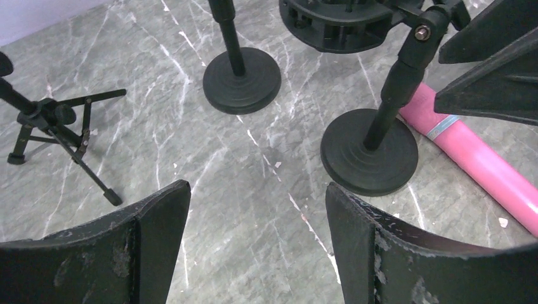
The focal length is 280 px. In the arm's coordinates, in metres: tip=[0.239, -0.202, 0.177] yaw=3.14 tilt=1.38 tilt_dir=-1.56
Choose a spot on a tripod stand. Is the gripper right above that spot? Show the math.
Tripod stand: pixel (47, 114)
Going straight down, the gripper lands at: (272, 241)
Error right in the image ~ -0.233 m
Error up in the image ~ 0.115 m
Image right, in the arm's axes = (cos(yaw), sin(yaw)) = (cos(3.14), sin(3.14)) = (-1.000, 0.002)
Image up, in the arm's axes = (-sin(yaw), cos(yaw)) = (-0.002, -1.000)
Move = error right * image right + error up * image up = -0.233 * (-1.000, 0.002) + 0.115 * (-0.002, -1.000) = (0.233, -0.115) m
Goal = tip + move = (0.239, -0.202) + (0.233, -0.115) = (0.472, -0.317) m
Distance to move = sqrt(0.233**2 + (-0.115)**2) = 0.260 m
Lined up (within 0.02 m)? 0.260 >= 0.02, so no
